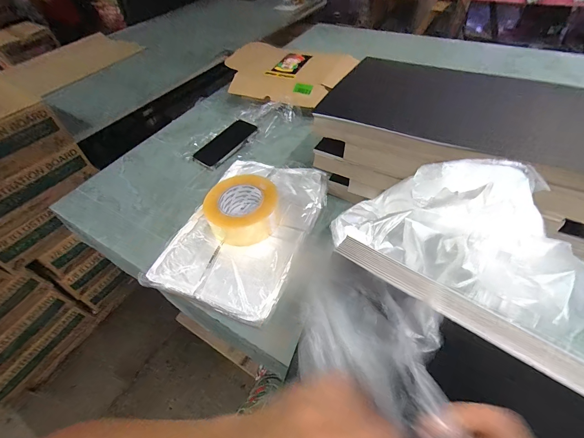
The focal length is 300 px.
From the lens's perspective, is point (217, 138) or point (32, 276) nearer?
point (217, 138)

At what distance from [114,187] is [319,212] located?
1.694 ft

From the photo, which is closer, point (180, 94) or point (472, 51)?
point (472, 51)

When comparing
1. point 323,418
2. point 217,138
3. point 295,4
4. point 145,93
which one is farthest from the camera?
point 295,4

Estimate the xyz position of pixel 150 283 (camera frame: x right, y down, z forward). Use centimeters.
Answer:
(-23.4, 10.7, 49.0)

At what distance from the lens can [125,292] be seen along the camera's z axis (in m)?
1.43

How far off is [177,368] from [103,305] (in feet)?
1.50

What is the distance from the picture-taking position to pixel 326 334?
0.856ft

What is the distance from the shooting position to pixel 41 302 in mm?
1150

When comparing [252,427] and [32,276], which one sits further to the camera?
[32,276]

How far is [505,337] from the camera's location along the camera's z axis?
0.771ft

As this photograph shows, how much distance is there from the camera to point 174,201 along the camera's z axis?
640mm

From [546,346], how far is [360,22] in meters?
2.39

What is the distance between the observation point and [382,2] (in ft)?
6.42

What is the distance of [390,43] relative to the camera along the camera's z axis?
3.779 ft

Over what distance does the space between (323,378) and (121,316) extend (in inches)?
60.73

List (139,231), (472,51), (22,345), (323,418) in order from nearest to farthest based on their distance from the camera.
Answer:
(323,418) → (139,231) → (472,51) → (22,345)

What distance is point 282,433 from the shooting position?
0.19m

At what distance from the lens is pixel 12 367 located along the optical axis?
116.6cm

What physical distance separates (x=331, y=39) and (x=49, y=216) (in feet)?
4.16

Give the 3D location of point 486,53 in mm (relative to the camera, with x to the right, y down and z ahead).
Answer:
(661, -563, 1004)

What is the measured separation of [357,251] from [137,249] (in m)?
0.49

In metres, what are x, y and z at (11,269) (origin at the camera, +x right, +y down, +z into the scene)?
(-0.988, 0.179, 1.044)
